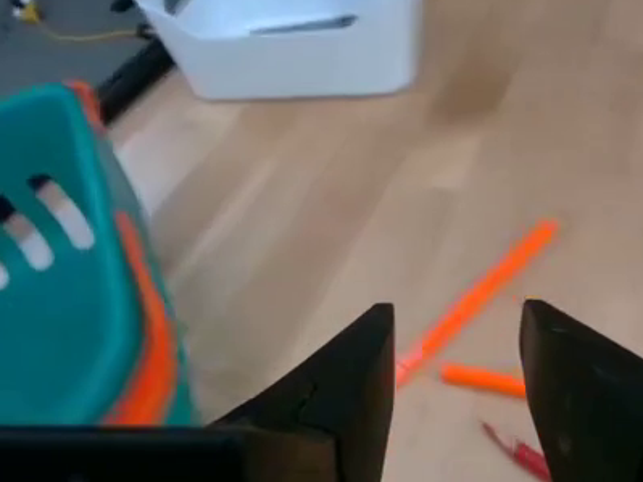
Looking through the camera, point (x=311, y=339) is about 27.0 centimeters away.
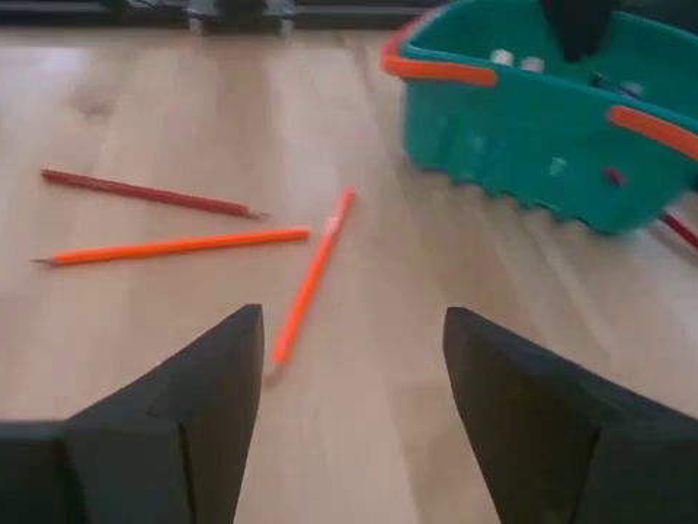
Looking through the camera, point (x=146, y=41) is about 51.9 centimeters away.
